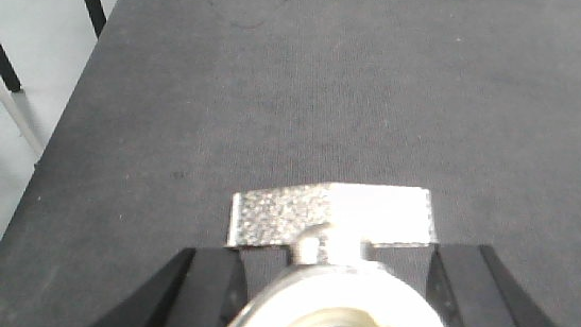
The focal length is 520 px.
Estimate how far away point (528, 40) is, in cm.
65.6
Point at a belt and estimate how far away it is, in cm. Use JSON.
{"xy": [372, 58], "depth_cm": 62.3}
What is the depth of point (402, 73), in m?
0.606
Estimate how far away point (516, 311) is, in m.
0.093
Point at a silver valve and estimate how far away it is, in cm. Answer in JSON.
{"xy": [335, 325], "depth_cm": 9.5}
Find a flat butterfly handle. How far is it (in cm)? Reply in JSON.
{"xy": [331, 216], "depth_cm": 11.3}
